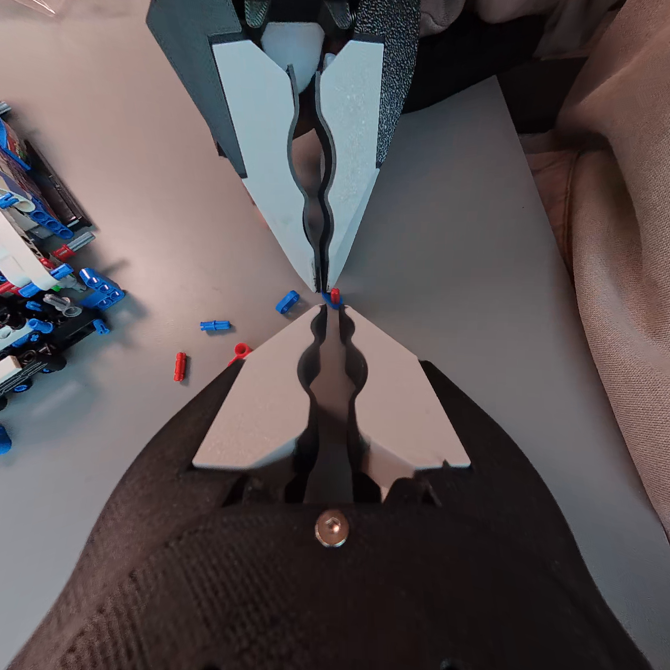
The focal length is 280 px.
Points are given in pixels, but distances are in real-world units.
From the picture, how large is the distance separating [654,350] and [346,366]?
0.137 metres

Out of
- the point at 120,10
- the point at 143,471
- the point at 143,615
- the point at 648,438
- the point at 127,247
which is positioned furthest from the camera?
the point at 120,10

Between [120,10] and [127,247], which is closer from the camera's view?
[127,247]

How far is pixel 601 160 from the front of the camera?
0.175 m

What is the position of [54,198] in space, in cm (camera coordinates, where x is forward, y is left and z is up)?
(18.9, 18.9, 9.1)

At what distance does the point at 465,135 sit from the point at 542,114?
0.439 feet

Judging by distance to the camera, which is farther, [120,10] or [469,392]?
[120,10]

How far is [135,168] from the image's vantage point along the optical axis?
20.5 cm

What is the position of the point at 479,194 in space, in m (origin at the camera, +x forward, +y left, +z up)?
(0.187, -0.095, 0.093)

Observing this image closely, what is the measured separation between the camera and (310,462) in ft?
0.250

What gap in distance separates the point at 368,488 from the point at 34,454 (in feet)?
0.555

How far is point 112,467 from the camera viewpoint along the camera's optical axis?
14.0cm

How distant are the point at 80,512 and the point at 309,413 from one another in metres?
0.142

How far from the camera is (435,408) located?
79mm

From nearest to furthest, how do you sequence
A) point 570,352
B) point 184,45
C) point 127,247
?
point 184,45 < point 570,352 < point 127,247

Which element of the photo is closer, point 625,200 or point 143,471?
point 143,471

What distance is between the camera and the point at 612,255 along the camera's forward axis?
0.480 ft

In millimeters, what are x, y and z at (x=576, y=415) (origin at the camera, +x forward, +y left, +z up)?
(141, -120, -40)

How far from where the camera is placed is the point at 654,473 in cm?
12.0

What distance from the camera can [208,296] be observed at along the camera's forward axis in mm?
170

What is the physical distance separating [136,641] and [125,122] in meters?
0.309

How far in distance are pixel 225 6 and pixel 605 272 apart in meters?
0.197

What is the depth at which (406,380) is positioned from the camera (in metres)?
0.088
